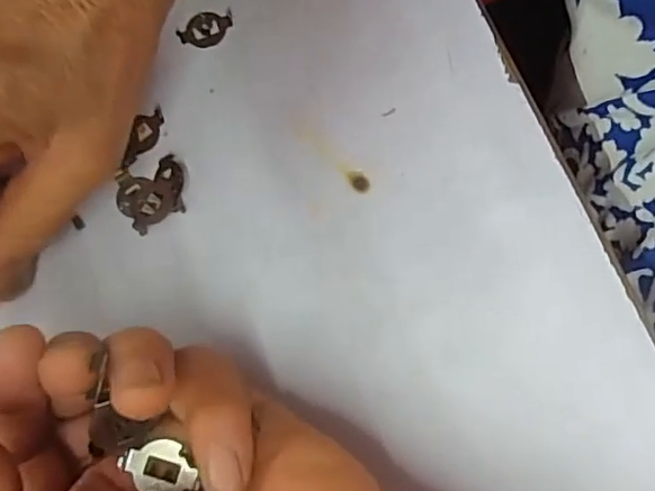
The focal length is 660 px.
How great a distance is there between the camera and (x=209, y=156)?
0.823 ft

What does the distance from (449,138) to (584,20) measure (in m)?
0.096

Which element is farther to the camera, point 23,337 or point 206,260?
point 206,260

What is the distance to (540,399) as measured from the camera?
9.18 inches

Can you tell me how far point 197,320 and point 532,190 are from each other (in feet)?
0.434

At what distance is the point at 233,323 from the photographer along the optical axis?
0.240 meters

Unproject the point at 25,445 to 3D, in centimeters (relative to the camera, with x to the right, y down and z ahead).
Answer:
(-8.7, 5.7, 19.1)

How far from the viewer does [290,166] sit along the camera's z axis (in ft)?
0.817

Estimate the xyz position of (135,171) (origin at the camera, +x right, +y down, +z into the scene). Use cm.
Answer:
(-7.4, -2.9, 25.1)

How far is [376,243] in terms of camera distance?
24.3cm

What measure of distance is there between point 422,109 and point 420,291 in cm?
7.1

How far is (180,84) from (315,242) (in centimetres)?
8.5

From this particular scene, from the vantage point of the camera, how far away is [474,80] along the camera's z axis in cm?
25.5

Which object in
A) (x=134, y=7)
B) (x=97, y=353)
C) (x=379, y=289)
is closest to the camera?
(x=97, y=353)

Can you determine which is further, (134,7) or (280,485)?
(134,7)

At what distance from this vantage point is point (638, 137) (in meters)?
0.261

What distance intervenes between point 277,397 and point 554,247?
0.113 meters

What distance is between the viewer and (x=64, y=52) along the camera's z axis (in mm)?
185

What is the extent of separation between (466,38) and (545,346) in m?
0.123

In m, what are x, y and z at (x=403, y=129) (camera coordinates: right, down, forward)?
(0.029, -0.045, 0.251)

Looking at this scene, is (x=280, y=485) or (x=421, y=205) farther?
(x=421, y=205)

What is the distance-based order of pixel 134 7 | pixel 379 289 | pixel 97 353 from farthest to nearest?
pixel 379 289 > pixel 134 7 > pixel 97 353

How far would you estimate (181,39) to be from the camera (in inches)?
10.30
